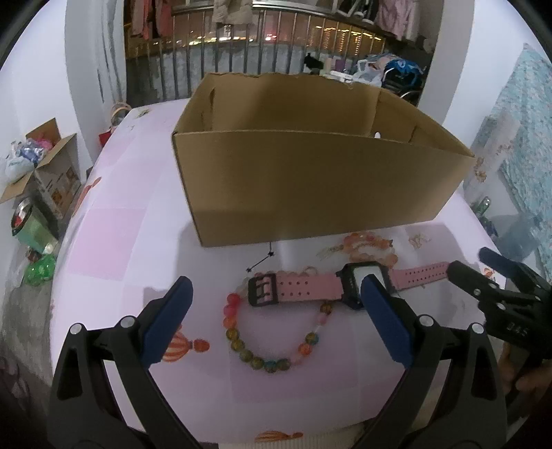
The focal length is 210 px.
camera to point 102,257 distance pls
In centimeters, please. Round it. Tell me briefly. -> Close to 17cm.
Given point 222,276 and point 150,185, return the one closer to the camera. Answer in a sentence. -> It looks like point 222,276 is nearer.
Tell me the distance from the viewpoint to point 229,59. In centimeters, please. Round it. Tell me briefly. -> 166cm or so.
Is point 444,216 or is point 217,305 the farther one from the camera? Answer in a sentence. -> It's point 444,216.
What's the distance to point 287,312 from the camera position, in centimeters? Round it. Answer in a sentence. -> I'd estimate 16cm.
